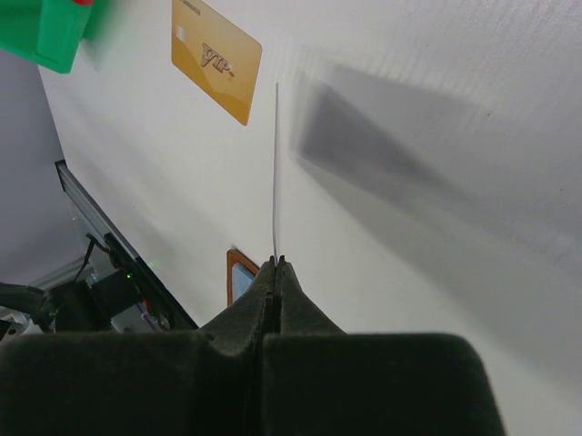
Give the depth of the spot at x=413, y=397 relative to the camera. Use a full sentence. Answer: The depth of the spot at x=413, y=397 is 30 mm.
how far is it the spot at x=85, y=421 to the spot at x=413, y=397
Use a full sentence. Answer: The distance of the spot at x=85, y=421 from the spot at x=413, y=397 is about 27 mm.
Is the spot at x=122, y=50 more than 130 mm from where the picture was taken? Answer: Yes.
What depth does the camera see the spot at x=85, y=421 at? Use a full sentence. Answer: The spot at x=85, y=421 appears at a camera distance of 29 mm.
Using depth, how far is the spot at x=122, y=50 from the spot at x=85, y=99? Use a full sentence. Answer: The distance from the spot at x=122, y=50 to the spot at x=85, y=99 is 151 mm.
How far does the camera sit from the spot at x=85, y=99? Use a full sentence. Answer: The distance between the camera and the spot at x=85, y=99 comes out to 420 mm.
